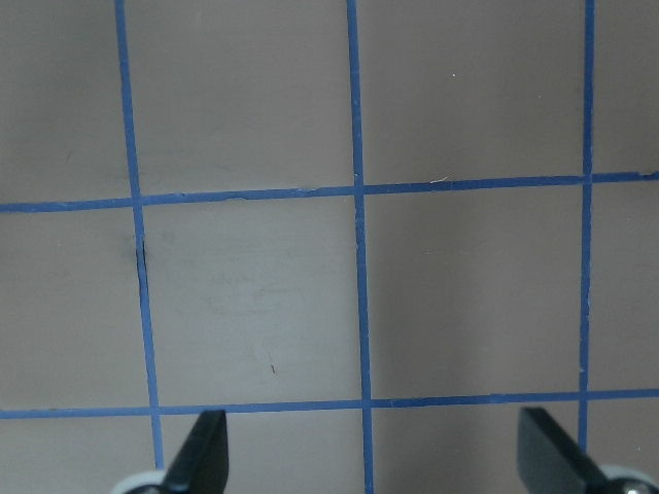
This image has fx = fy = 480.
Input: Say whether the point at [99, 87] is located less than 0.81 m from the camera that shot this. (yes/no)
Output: yes
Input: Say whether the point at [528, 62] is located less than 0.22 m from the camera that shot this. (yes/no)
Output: no
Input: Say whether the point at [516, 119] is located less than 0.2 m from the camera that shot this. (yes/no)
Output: no
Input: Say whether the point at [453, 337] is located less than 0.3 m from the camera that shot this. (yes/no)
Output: no
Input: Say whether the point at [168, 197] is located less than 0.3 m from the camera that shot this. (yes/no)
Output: no
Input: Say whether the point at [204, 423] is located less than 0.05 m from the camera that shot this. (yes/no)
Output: no
